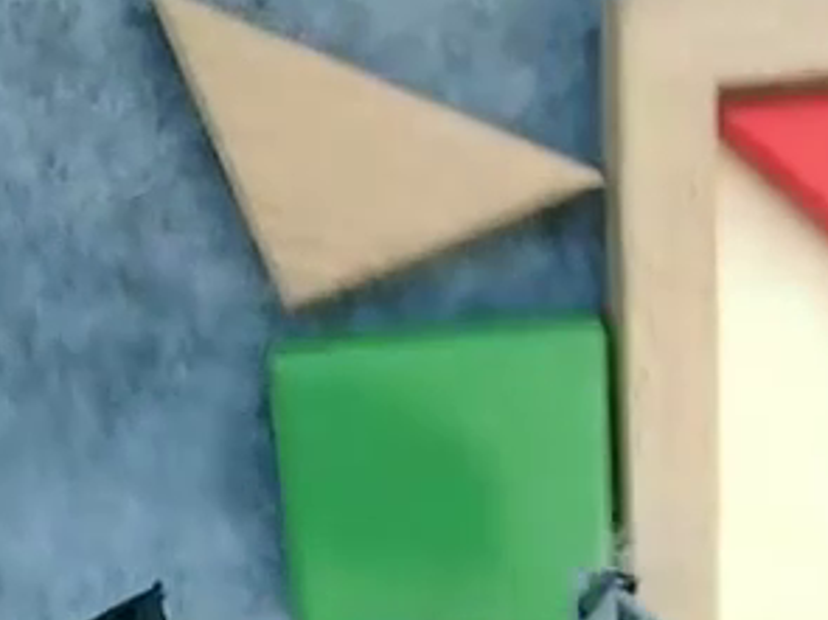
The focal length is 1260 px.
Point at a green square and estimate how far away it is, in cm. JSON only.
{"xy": [444, 478], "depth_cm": 13.6}
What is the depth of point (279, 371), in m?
0.134
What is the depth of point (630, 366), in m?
0.131
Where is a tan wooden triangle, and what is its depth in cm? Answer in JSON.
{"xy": [341, 166], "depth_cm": 12.5}
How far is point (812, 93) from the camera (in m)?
0.124
